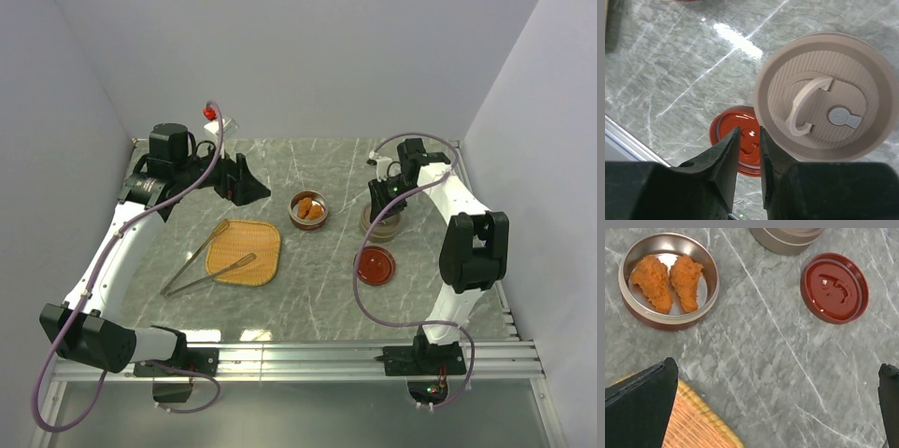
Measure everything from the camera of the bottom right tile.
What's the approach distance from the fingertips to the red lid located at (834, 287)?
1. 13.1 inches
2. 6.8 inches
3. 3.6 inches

1

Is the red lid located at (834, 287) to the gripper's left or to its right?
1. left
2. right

2

